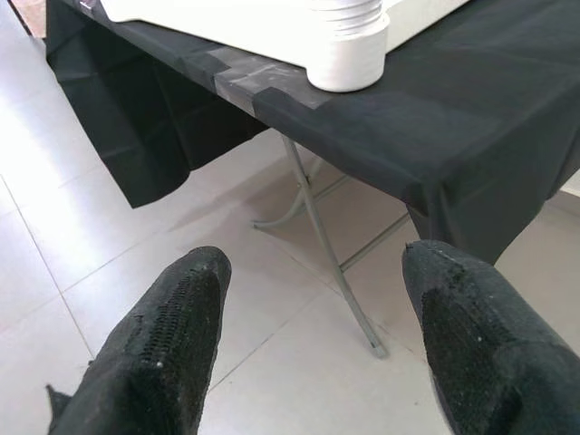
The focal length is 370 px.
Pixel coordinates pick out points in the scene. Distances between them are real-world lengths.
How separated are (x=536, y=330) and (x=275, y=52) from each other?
31.9 cm

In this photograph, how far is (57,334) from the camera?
92.8cm

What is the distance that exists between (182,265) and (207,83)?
30.4 centimetres

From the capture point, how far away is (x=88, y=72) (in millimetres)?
692

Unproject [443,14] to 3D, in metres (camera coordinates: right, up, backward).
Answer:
(0.128, 0.183, -0.319)

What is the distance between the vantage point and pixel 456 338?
7.2cm

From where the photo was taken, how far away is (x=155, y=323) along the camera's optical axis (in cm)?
6.6

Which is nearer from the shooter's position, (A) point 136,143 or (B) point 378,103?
(B) point 378,103

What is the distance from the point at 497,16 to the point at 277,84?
20.4 centimetres

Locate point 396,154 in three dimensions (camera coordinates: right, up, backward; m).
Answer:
(0.057, 0.039, -0.213)

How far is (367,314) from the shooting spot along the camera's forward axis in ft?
2.87

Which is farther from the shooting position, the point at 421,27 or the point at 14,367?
the point at 14,367

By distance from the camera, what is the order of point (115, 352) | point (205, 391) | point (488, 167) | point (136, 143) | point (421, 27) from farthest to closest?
point (136, 143)
point (421, 27)
point (488, 167)
point (205, 391)
point (115, 352)

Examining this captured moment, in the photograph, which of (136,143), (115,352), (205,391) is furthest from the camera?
(136,143)

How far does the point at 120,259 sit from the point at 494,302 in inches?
45.39

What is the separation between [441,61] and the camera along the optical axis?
0.910 feet

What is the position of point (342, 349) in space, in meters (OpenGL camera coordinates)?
(0.099, -0.292, -0.833)

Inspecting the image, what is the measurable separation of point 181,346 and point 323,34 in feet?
0.77

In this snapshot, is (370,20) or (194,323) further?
(370,20)

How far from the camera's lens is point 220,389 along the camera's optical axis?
806mm

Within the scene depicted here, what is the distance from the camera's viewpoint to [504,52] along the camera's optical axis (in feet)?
0.90

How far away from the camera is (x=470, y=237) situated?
0.23 m

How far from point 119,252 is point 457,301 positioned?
1174 millimetres
